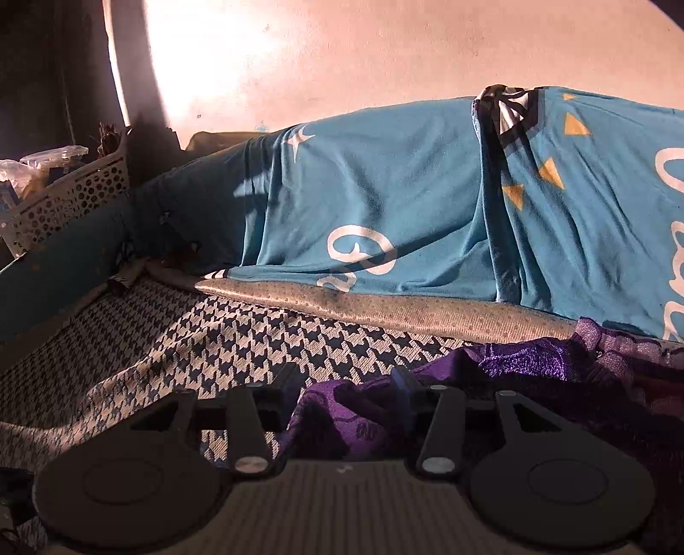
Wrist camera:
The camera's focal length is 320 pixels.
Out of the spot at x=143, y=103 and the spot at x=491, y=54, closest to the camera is the spot at x=491, y=54.
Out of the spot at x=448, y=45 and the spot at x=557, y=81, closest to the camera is the spot at x=557, y=81.
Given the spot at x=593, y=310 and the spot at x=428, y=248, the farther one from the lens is the spot at x=428, y=248.
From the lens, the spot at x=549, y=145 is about 0.168 meters away.
